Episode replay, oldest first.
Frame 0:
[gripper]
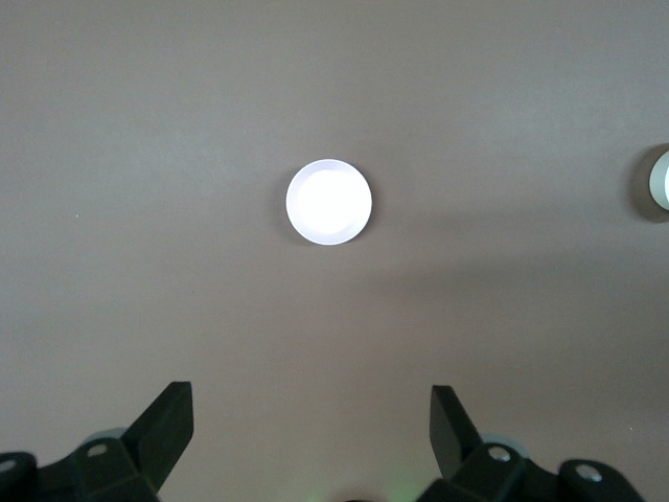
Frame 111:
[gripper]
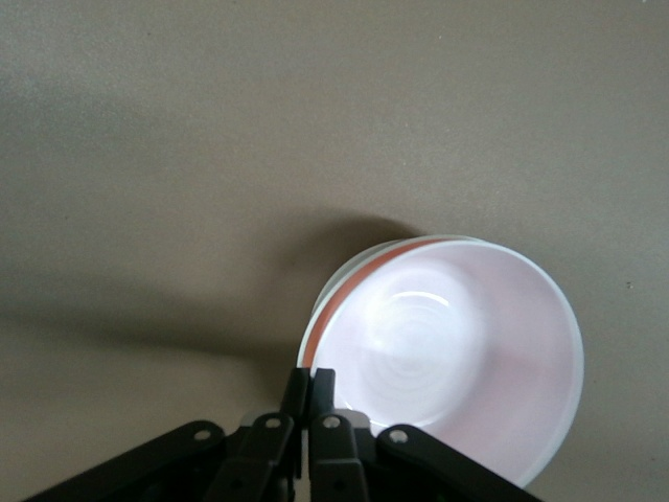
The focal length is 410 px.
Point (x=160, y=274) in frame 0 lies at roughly 626 mm from the camera.
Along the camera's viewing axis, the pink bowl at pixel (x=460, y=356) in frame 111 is 207 mm out.
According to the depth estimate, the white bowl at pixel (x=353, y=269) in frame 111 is 176 mm from the camera.
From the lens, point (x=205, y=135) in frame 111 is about 175 mm away.
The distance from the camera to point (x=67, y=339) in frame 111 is 183 mm.
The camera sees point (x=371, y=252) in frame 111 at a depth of 197 mm.
